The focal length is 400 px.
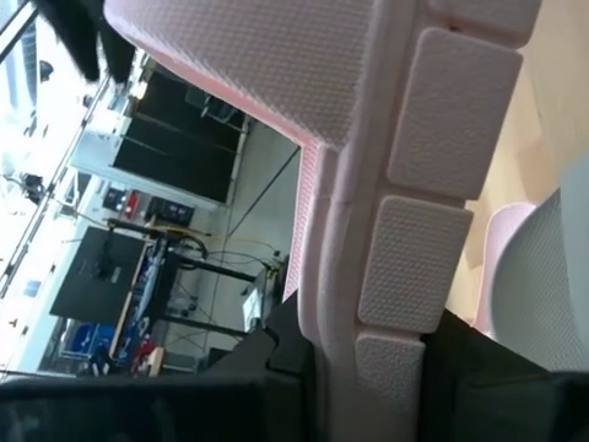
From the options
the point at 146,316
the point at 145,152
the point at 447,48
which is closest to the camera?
the point at 447,48

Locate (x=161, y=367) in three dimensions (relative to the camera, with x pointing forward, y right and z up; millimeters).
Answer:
(2668, -881, -975)

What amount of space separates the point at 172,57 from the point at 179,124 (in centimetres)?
551.2

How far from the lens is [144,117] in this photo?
5.097 metres

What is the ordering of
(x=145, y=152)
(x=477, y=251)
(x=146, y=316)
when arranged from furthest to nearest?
(x=145, y=152), (x=146, y=316), (x=477, y=251)

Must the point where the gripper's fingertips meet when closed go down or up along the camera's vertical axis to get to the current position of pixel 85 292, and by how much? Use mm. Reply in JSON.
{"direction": "down", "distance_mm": 464}

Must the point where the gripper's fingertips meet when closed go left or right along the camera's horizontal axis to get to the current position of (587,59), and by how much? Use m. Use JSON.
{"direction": "right", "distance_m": 0.158}

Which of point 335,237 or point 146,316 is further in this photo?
point 146,316

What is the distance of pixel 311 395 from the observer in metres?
0.074

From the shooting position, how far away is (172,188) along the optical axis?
514.5cm

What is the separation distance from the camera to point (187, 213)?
5486mm

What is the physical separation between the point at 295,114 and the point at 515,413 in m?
0.053

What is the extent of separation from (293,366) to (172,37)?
0.057m

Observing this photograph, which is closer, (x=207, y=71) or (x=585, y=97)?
(x=207, y=71)

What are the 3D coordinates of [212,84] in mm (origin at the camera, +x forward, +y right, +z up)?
(72, -15, 25)

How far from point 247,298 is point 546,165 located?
10.584 ft

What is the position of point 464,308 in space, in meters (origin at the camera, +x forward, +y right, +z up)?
(0.438, 0.193, -0.099)

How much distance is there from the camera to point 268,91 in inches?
2.58

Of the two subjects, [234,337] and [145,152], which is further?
[145,152]

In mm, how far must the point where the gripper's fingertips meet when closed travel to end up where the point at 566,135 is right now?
198

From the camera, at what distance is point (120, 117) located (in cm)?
499.2

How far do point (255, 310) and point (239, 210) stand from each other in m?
1.942

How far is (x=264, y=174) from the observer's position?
4516 millimetres

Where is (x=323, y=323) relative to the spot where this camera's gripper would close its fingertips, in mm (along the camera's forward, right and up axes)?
(-36, -11, 1)

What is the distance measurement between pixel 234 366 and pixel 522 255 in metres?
0.189

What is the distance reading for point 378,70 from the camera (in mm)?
63

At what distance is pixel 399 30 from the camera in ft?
0.202
